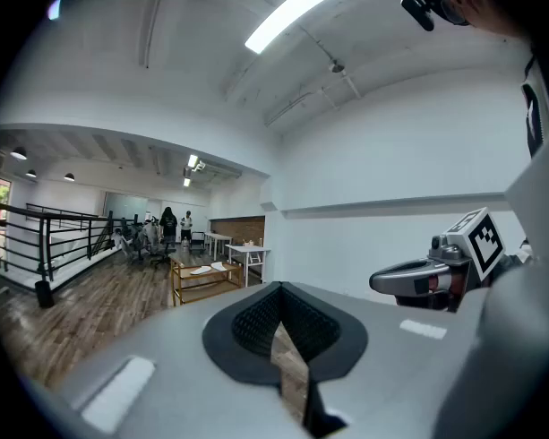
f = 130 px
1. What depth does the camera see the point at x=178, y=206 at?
Approx. 550.2 centimetres.
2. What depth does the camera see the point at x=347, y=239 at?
Approx. 161.6 centimetres.
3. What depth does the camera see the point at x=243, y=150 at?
Approx. 211.0 centimetres.
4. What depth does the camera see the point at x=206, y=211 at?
Approx. 618.9 centimetres.
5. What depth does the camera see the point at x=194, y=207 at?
Approx. 587.4 centimetres.
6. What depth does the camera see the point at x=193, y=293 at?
Approx. 112.8 centimetres.
